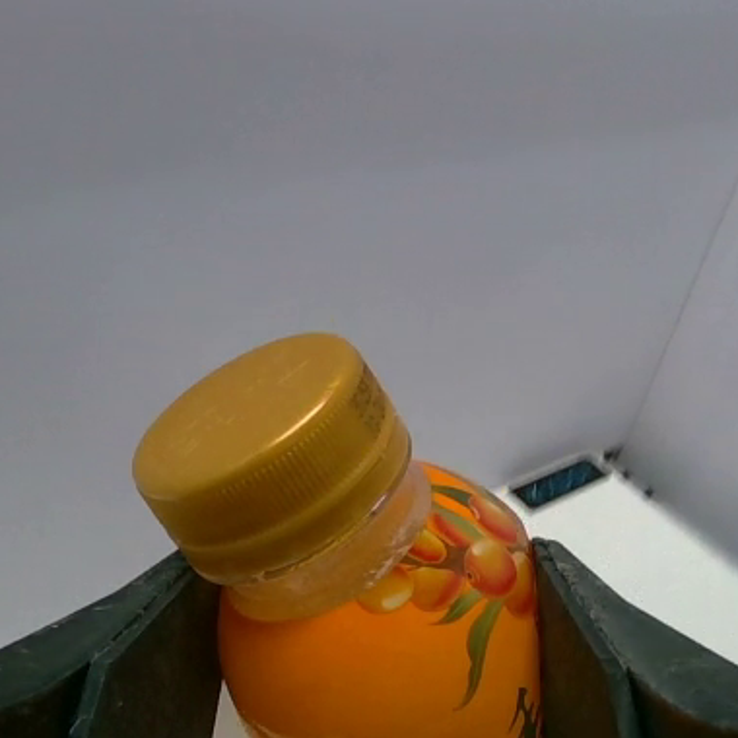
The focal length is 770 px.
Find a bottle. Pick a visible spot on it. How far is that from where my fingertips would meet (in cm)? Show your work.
Where the fingertips would meet: at (381, 555), depth ≈ 14.9 cm
Bottle: at (377, 637), depth ≈ 10.9 cm
Forward = object depth - fingertip depth = 10.9 - 14.9 = -4.0 cm
Right of the fingertips ≈ 0.1 cm
Down from the fingertips ≈ 0.7 cm
Straight-line distance = √(forward² + right² + down²) = √((-4.0)² + 0.1² + 0.7²) = 4.1 cm
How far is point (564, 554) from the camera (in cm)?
13.3
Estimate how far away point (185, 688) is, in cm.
11.4
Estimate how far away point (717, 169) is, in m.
0.587
